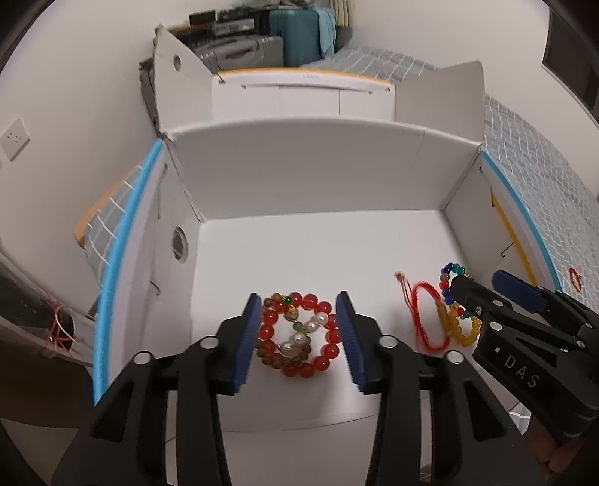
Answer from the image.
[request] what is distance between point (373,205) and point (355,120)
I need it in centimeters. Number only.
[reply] 11.9
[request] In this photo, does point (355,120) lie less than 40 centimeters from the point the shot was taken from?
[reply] yes
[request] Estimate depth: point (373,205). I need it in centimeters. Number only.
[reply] 26.4
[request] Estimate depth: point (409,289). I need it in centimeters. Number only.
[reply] 21.8
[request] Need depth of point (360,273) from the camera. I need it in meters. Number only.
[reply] 0.227
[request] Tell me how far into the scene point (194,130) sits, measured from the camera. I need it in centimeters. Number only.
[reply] 15.7
